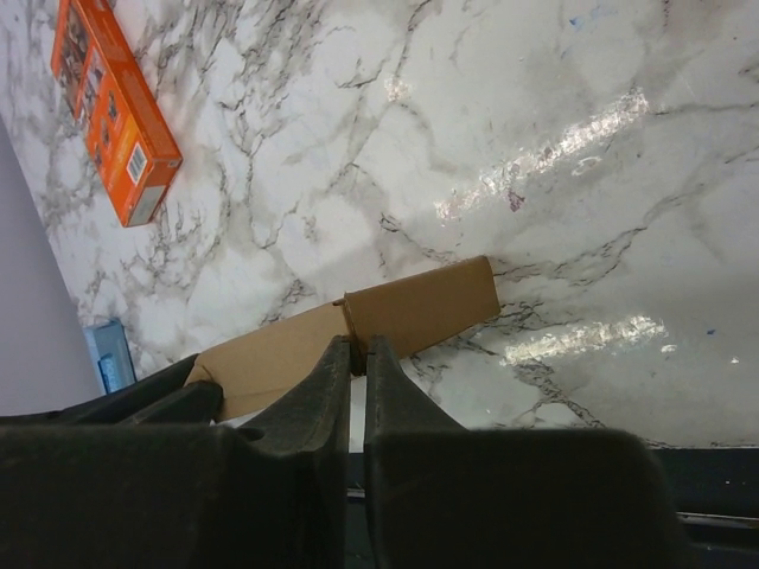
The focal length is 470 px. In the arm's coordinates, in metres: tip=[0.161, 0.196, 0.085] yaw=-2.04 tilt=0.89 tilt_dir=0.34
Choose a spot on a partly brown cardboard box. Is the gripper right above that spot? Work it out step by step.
Partly brown cardboard box: pixel (422, 308)
Where the gripper would land: (411, 325)
Error right in the image ≈ 0.001 m
Error up in the image ≈ 0.005 m
Image right, in the arm's axes = (cos(yaw), sin(yaw)) = (cos(-2.04), sin(-2.04)) = (-0.452, -0.892)
Image up, in the arm's axes = (-sin(yaw), cos(yaw)) = (0.892, -0.452)
Move = error right × image right + error up × image up = 0.001 × (-0.452, -0.892) + 0.005 × (0.892, -0.452) = (0.004, -0.003) m
New position = tip + move = (0.161, 0.196) + (0.004, -0.003) = (0.165, 0.193) m
Distance to move = √(0.004² + (-0.003)²) = 0.005 m
Lined up (within 0.02 m)? 0.005 < 0.02, so yes
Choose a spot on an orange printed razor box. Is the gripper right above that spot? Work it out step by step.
Orange printed razor box: pixel (133, 148)
Where the gripper would land: (411, 325)
Error right in the image ≈ -0.289 m
Error up in the image ≈ 0.060 m
Image right, in the arm's axes = (cos(yaw), sin(yaw)) = (cos(-2.04), sin(-2.04)) = (-0.452, -0.892)
Image up, in the arm's axes = (-sin(yaw), cos(yaw)) = (0.892, -0.452)
Move = error right × image right + error up × image up = -0.289 × (-0.452, -0.892) + 0.060 × (0.892, -0.452) = (0.184, 0.231) m
New position = tip + move = (0.161, 0.196) + (0.184, 0.231) = (0.345, 0.427) m
Distance to move = √(0.184² + 0.231²) = 0.295 m
Lined up (within 0.02 m)? 0.295 ≥ 0.02, so no
